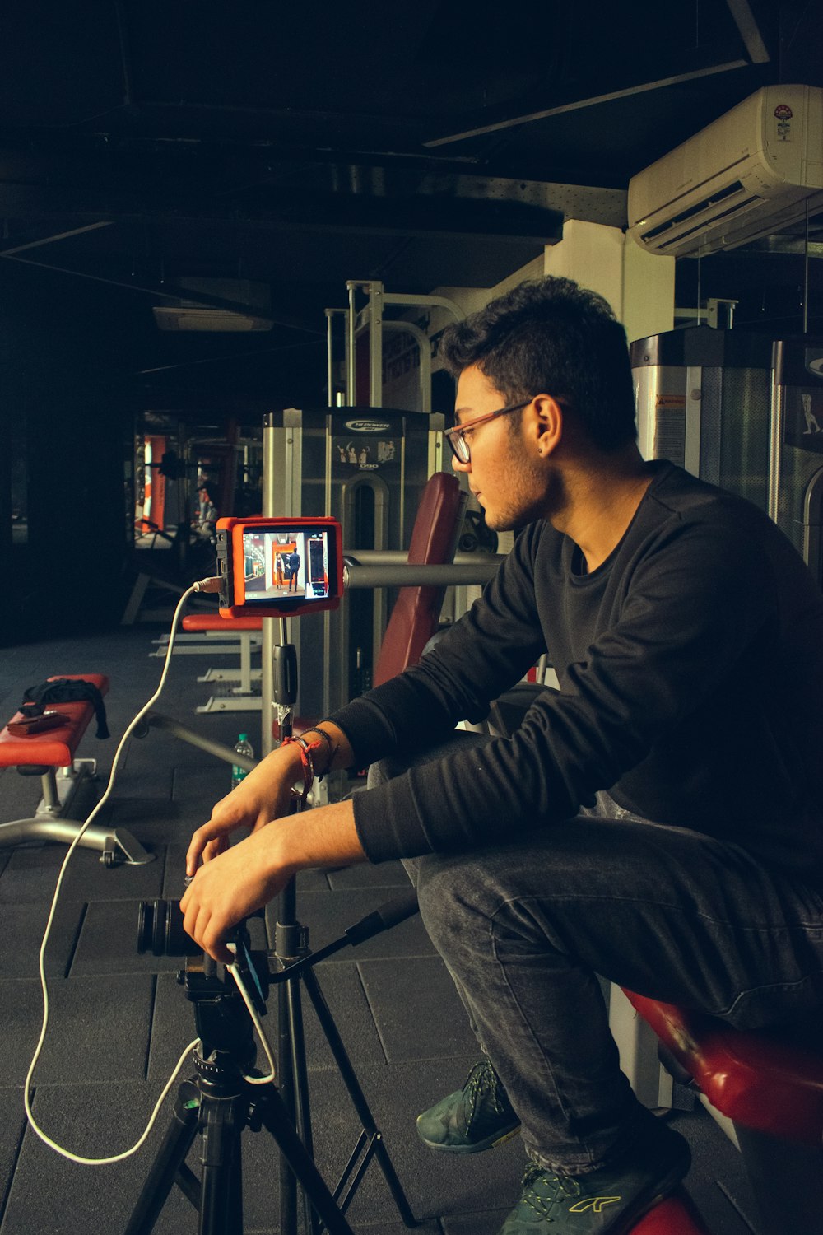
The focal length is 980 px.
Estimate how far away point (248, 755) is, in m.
3.723
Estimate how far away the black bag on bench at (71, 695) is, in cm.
325.0
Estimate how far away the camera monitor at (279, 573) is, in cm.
144.8
